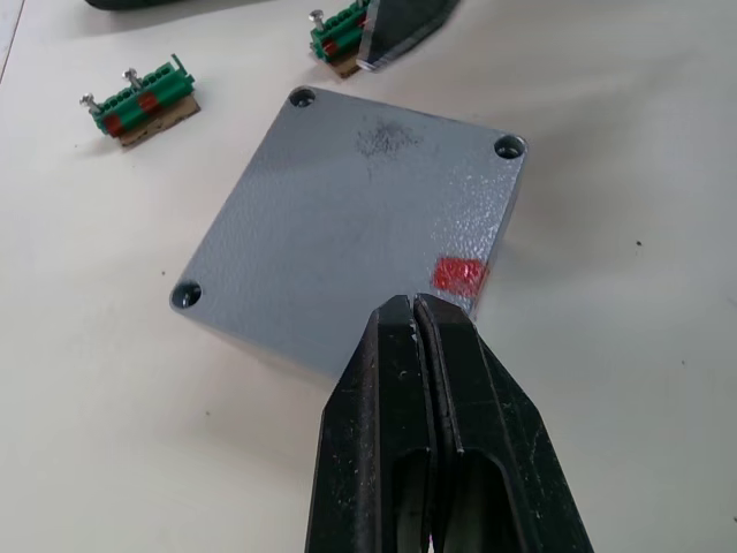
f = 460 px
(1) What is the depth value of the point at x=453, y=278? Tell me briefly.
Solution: It's 108 mm away.
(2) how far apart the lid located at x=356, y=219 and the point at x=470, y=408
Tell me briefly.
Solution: Looks like 67 mm.
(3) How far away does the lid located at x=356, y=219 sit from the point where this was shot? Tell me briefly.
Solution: Roughly 118 mm.
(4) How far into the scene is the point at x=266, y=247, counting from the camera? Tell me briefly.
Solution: Roughly 117 mm from the viewpoint.
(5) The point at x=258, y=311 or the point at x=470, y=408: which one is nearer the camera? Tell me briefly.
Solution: That would be the point at x=470, y=408.
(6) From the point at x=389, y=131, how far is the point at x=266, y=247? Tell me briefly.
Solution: That's roughly 48 mm.
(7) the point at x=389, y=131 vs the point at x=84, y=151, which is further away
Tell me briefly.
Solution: Farther: the point at x=84, y=151
